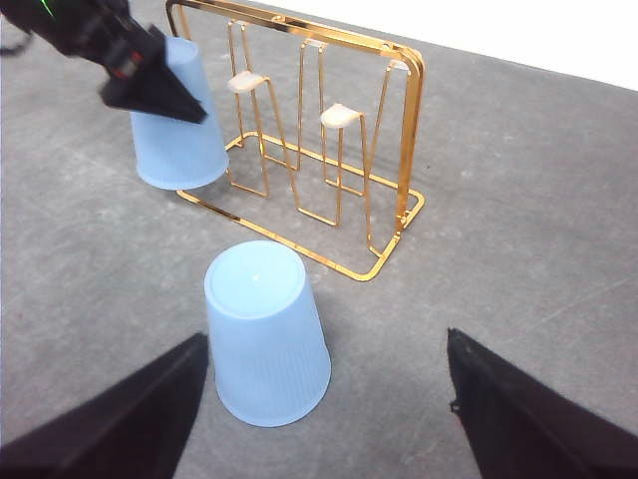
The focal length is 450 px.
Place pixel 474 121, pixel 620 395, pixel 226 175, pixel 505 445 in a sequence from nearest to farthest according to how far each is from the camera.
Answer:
pixel 505 445 < pixel 620 395 < pixel 226 175 < pixel 474 121

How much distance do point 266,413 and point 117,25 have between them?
0.28 metres

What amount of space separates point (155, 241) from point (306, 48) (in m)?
0.41

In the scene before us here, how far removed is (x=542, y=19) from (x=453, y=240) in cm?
38.0

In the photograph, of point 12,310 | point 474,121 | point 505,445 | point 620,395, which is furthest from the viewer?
point 474,121

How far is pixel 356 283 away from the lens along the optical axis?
38.1 centimetres

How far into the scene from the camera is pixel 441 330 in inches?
13.77

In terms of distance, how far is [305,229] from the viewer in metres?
0.43

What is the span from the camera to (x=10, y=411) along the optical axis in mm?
309

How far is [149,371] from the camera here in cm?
10.0

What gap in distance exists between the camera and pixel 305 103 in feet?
1.89

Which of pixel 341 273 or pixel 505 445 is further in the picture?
pixel 341 273

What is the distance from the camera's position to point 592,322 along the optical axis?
0.35 m

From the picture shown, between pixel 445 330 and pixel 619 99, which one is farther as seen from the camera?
pixel 619 99

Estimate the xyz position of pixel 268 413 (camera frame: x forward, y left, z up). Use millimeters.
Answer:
(291, 38, -113)

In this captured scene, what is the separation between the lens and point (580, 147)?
1.664 ft

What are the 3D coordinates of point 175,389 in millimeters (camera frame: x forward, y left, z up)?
(101, 34, -34)

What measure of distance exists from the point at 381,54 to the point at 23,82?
0.56 metres

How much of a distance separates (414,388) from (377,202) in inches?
7.66

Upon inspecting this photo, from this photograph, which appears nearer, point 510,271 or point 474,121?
point 510,271

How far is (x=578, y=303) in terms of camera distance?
36.6 cm

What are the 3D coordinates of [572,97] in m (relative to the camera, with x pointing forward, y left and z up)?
(0.579, -0.313, 0.180)

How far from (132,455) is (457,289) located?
325 mm
